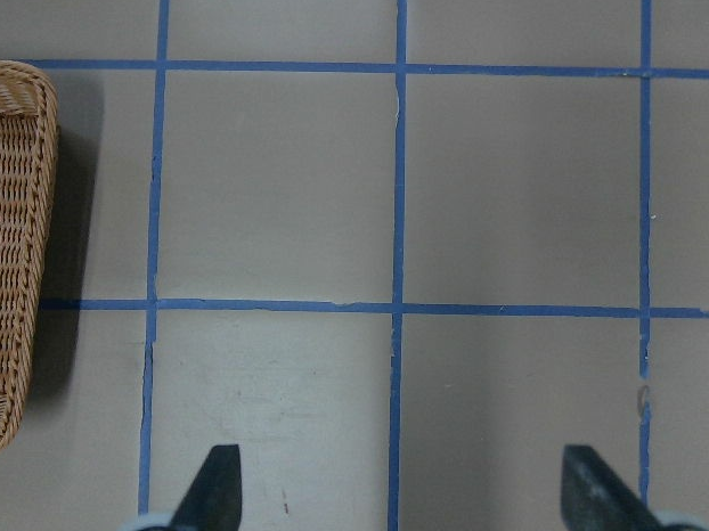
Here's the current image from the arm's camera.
Q: From where this photo was taken, how far away is the spot at [485, 64] (centimetres)? Answer in a sentence.
A: It's roughly 52.7 centimetres from the lens.
Q: How much distance separates the camera from the spot at [174, 360] (centimetres)? Tell me briefly.
A: 51.4 centimetres or so.
Q: Not the pixel distance, the real one: how far is the spot at [485, 64] from the spot at [592, 441] (centimetres)? Tell me briefly.
A: Looks like 38.3 centimetres.
Q: What is the direct line distance between the spot at [686, 496] and the spot at [50, 133] (centimetres)? Tell me briefly.
A: Just about 68.0 centimetres.
Q: Judging from the image, how far is the spot at [179, 49] from the spot at [174, 360] (centimetres)? Answer in a sentence.
A: My estimate is 30.9 centimetres.
